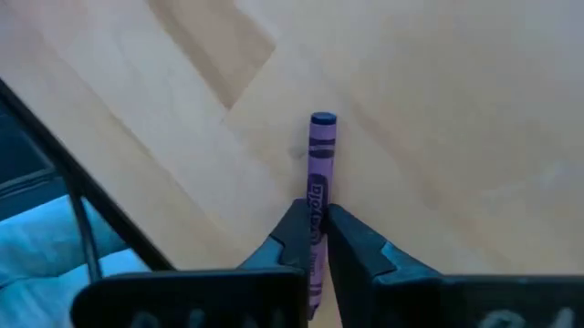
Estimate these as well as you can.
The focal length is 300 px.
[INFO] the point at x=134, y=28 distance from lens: 8.4 centimeters.
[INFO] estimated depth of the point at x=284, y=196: 8.8 centimeters.
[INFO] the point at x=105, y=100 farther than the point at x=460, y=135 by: 3.2 centimeters.
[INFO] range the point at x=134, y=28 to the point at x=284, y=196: 6.4 centimeters.
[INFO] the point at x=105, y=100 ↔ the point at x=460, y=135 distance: 10.6 centimeters.
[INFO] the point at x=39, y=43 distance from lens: 9.7 centimeters.
